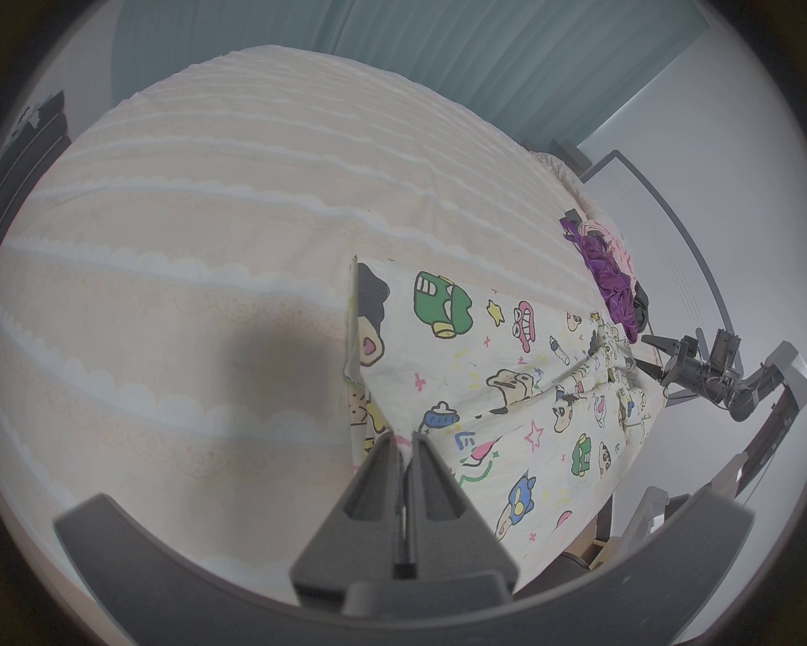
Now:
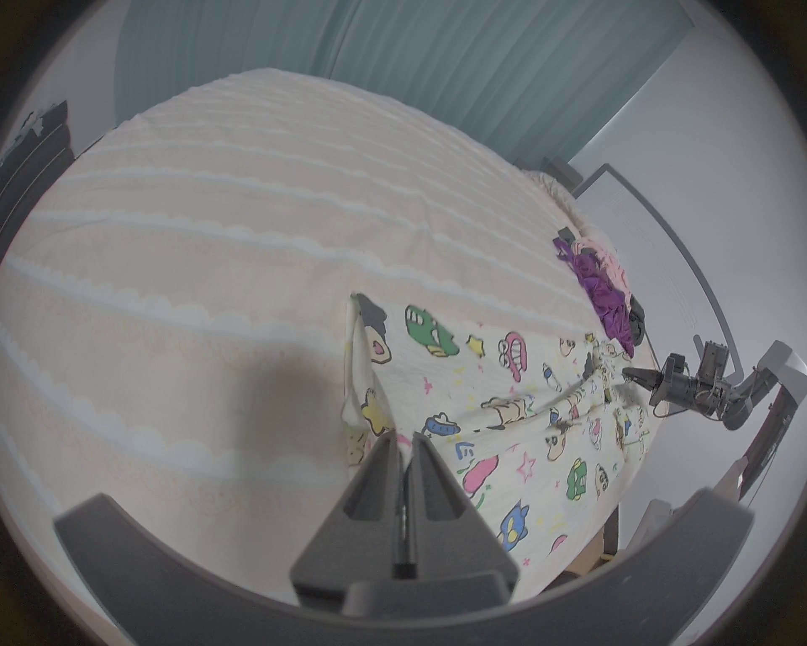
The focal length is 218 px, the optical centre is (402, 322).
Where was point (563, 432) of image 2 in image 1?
[569, 404]
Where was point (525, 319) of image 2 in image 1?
[532, 291]
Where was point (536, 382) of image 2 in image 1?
[545, 353]
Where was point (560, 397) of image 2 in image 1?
[567, 372]
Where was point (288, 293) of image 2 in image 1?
[291, 247]
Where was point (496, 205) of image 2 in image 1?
[503, 180]
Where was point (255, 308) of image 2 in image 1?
[256, 261]
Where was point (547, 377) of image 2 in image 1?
[555, 350]
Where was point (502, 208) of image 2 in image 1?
[509, 184]
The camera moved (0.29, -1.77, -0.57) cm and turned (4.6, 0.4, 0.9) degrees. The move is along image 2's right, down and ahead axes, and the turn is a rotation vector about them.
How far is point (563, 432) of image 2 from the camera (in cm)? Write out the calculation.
In image 1: (569, 404)
Lens distortion: too large to triangulate
Depth ≈ 16.5 cm
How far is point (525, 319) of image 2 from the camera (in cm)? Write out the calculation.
In image 1: (532, 291)
Lens distortion: too large to triangulate
Depth ≈ 25.1 cm
